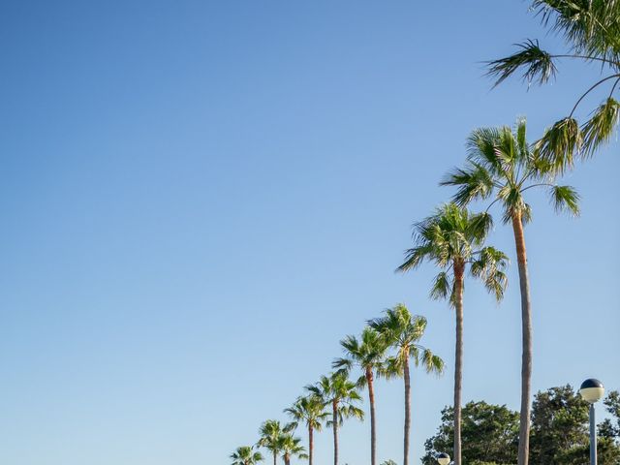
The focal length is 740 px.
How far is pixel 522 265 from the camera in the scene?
67.3 feet

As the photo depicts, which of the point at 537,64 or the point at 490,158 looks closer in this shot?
the point at 537,64

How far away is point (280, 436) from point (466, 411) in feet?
58.4

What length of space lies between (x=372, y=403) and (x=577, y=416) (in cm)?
2556

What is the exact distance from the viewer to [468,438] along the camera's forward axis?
221 ft

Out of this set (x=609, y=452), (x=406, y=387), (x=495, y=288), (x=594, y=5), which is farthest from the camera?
(x=609, y=452)

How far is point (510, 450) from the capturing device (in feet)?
215

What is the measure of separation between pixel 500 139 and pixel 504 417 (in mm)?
51224

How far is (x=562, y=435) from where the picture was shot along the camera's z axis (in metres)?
59.1

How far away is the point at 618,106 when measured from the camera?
1348 centimetres

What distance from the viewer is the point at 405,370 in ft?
116

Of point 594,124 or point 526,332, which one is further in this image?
point 526,332

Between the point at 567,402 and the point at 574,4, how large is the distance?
57.4 metres

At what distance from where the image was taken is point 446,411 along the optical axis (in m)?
75.4

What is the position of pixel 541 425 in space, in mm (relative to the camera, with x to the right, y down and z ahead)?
(19515, 16324, 62906)

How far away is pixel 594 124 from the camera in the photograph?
44.7 feet

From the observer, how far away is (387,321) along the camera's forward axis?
115ft

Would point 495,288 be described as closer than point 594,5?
No

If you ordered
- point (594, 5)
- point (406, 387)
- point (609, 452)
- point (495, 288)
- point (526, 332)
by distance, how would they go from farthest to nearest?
point (609, 452) > point (406, 387) > point (495, 288) > point (526, 332) > point (594, 5)

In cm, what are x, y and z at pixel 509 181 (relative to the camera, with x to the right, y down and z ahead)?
(557, -142, 2084)

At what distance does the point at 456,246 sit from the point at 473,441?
45302 millimetres

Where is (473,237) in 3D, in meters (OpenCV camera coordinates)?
(5.01, 0.16, 22.86)

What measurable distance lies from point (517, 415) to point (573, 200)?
51247mm
